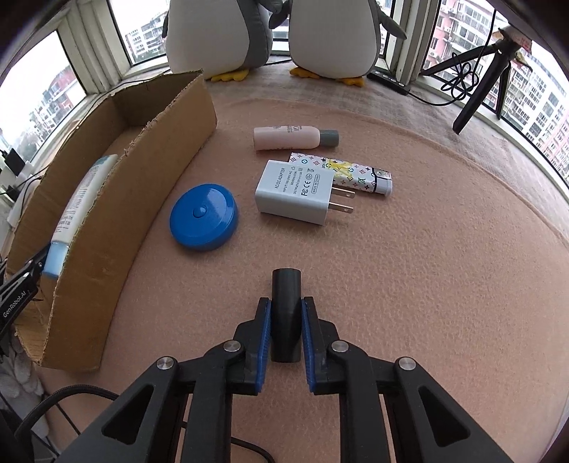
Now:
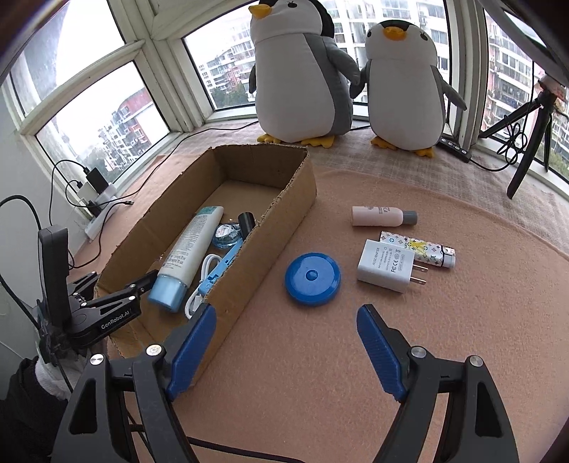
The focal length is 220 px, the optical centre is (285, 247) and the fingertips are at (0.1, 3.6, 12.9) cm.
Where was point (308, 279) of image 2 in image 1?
[195, 216]
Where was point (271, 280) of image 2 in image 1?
[159, 226]
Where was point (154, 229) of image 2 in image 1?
[53, 196]
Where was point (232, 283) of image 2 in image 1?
[100, 233]
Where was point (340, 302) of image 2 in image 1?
[239, 242]
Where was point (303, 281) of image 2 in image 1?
[190, 220]
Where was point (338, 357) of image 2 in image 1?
[242, 316]
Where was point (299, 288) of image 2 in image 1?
[185, 229]
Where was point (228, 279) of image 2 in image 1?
[93, 228]
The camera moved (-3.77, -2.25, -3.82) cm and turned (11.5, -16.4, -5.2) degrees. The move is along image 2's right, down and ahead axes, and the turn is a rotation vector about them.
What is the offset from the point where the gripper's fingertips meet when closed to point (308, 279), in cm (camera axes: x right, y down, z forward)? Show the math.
Match in image 1: (195, 216)
Lens distortion: too large to triangulate
Depth by eye ≈ 18.9 cm
Right of the camera = (x - centre x) × depth / focal length = (308 - 285) × 18.9 / 220 = 2.0 cm
Down from the camera = (y - centre y) × depth / focal length = (279 - 247) × 18.9 / 220 = 2.7 cm
Offset = (right, down, depth) - fingertips = (2.0, 2.7, 18.9) - (0.1, 3.6, 12.9) = (1.9, -0.9, 6.0) cm
Would closing now pinch that exact spot? no
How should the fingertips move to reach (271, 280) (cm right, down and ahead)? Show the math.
Match in image 1: (159, 226)
Lens distortion: too large to triangulate
Depth by eye ≈ 21.2 cm
Right of the camera = (x - centre x) × depth / focal length = (271 - 285) × 21.2 / 220 = -1.3 cm
Down from the camera = (y - centre y) × depth / focal length = (280 - 247) × 21.2 / 220 = 3.2 cm
Offset = (right, down, depth) - fingertips = (-1.3, 3.2, 21.2) - (0.1, 3.6, 12.9) = (-1.4, -0.4, 8.3) cm
Would closing now pinch that exact spot? no
